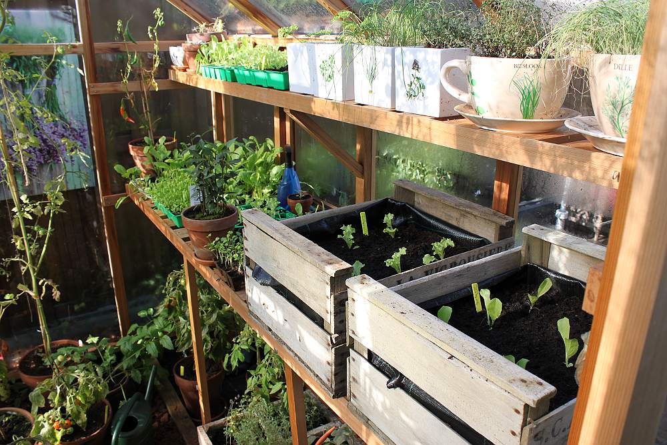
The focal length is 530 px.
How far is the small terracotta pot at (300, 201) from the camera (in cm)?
199.2
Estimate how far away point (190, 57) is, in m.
2.732
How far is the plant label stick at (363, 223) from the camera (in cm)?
155.8
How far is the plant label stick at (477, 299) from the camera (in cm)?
113.2
